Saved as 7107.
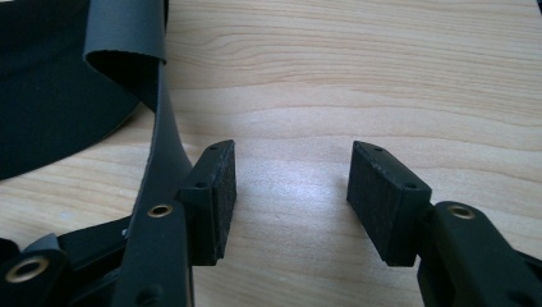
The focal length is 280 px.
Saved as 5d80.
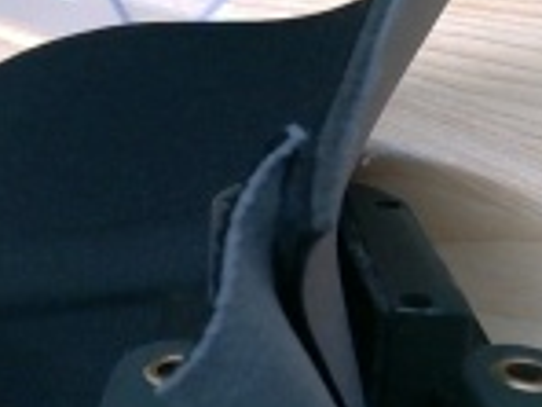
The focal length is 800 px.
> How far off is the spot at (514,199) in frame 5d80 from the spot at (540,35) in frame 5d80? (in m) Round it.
0.06
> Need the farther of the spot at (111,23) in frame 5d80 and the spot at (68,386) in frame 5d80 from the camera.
spot at (111,23) in frame 5d80
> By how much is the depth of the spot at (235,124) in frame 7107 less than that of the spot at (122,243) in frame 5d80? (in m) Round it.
0.08
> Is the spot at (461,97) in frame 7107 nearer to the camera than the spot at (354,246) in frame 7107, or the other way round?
spot at (354,246) in frame 7107
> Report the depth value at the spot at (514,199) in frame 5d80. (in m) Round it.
0.19
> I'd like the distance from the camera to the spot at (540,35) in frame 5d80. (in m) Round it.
0.22
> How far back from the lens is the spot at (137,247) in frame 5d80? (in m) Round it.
0.20
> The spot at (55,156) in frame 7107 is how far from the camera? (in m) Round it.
0.12
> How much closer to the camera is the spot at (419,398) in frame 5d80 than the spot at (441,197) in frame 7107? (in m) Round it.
0.03
